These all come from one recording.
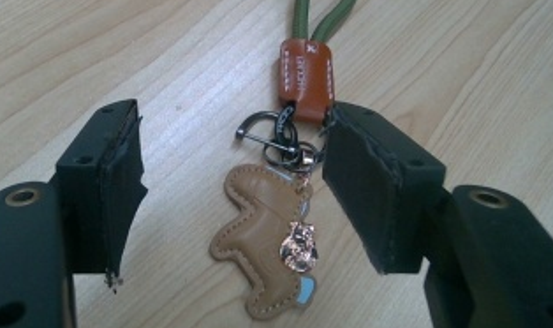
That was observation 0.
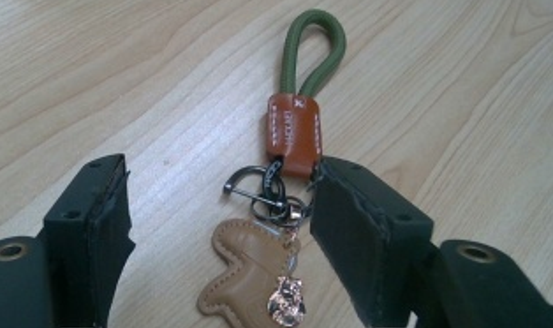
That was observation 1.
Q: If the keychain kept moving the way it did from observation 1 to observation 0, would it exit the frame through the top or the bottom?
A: the top
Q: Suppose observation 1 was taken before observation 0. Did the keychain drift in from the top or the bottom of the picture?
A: the bottom
